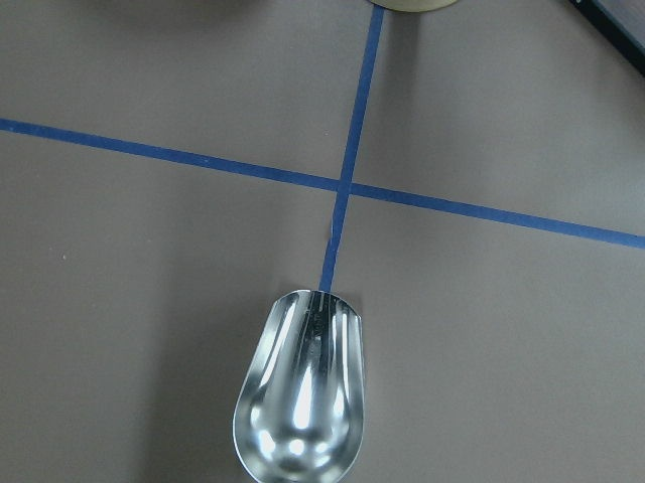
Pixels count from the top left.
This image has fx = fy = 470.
Q: What distance is pixel (329, 308) from the camera at (inches)?
A: Around 14.8 inches
Q: For this image, determine the depth of pixel (226, 403). In inches, please.
A: Around 15.2 inches
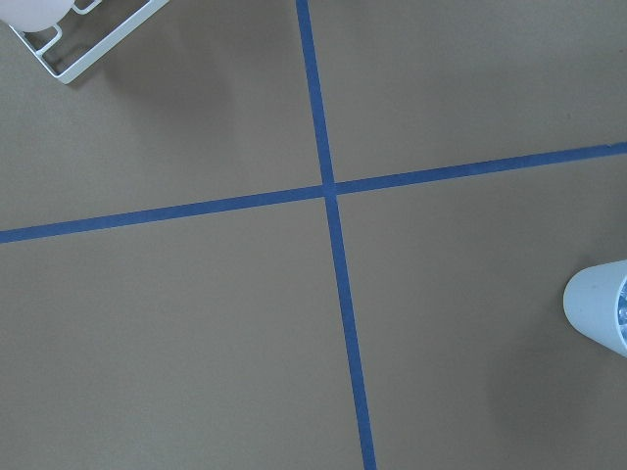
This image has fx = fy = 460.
Q: What distance is pixel (8, 374) from the camera at (inches)?
A: Around 14.7 inches
Q: For this image, determine the depth of pixel (292, 19). In inches, please.
A: Around 15.0 inches
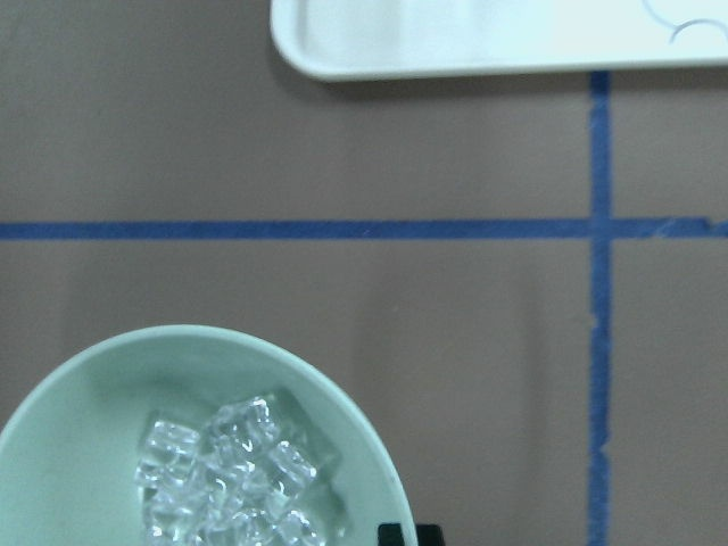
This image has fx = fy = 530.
Q: What distance is pixel (52, 40) from the camera at (inches)?
A: Around 11.8 inches
Q: For this image, determine the depth of pixel (64, 193). In inches, please.
A: Around 11.5 inches
